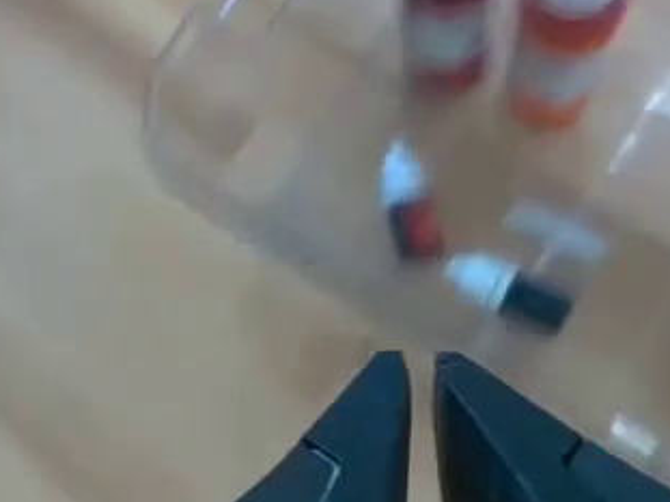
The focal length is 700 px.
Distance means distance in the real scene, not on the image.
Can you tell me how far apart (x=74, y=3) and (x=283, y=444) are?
23.1 cm

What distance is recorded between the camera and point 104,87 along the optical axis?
33.0cm

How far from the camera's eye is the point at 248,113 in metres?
0.315

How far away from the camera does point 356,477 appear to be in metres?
0.066

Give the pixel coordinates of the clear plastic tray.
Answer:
(244, 145)

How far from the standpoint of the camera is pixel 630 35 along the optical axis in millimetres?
293

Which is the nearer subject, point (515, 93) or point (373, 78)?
point (515, 93)

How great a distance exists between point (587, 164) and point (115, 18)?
0.226 meters

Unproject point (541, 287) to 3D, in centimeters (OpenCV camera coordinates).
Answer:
(7.7, 1.4, 25.7)

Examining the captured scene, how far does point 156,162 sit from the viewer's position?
317mm

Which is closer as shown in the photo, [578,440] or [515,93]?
[578,440]

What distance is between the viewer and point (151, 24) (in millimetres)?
333

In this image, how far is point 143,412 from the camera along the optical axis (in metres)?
0.292

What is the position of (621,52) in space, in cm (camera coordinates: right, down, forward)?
(12.1, -8.4, 29.2)

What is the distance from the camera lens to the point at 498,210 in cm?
28.6

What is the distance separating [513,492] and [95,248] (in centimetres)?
27.6

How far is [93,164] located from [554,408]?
0.225m

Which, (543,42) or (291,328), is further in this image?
(291,328)
